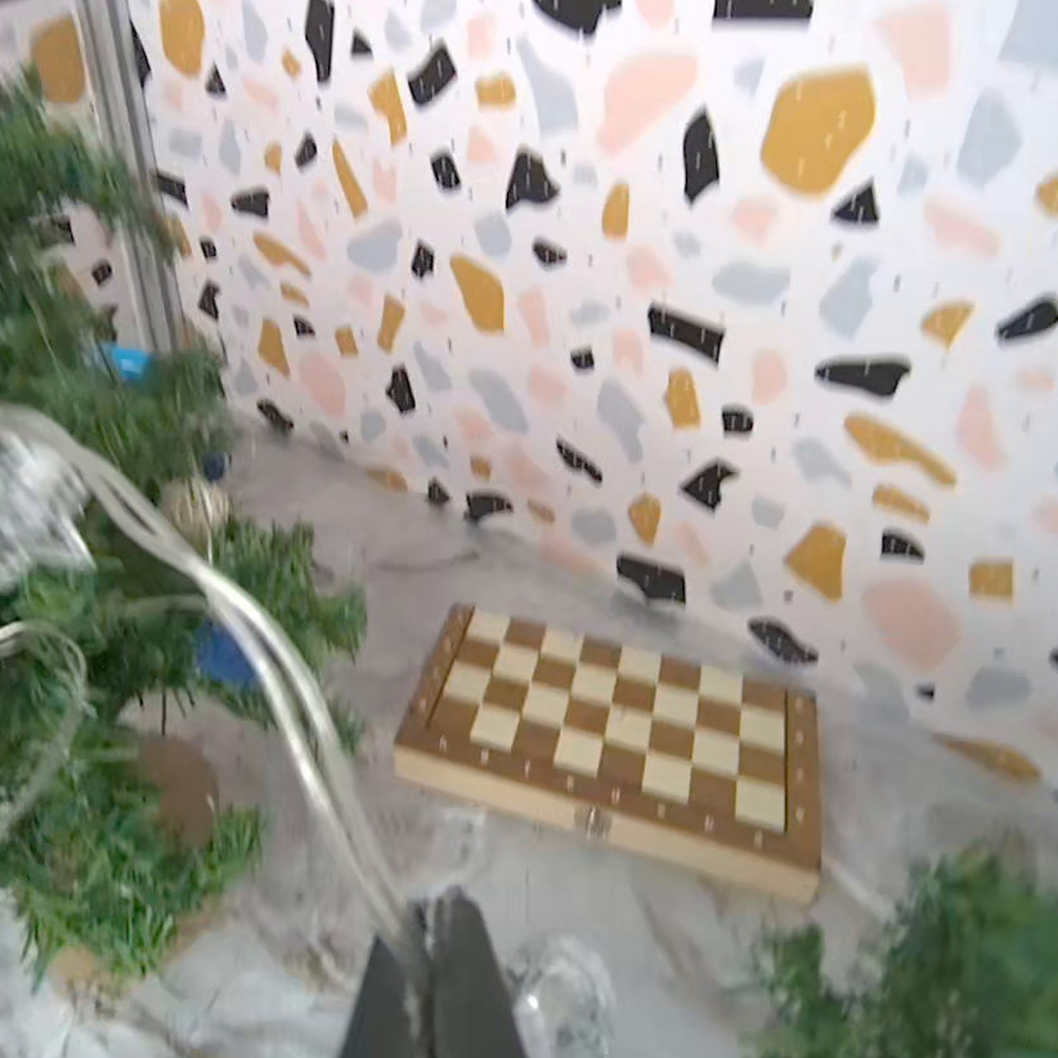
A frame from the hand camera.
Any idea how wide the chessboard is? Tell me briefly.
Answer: The chessboard is roughly 0.124 meters across.
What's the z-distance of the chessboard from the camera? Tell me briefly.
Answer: Seen from the camera, the chessboard lies at a depth of 0.513 meters.
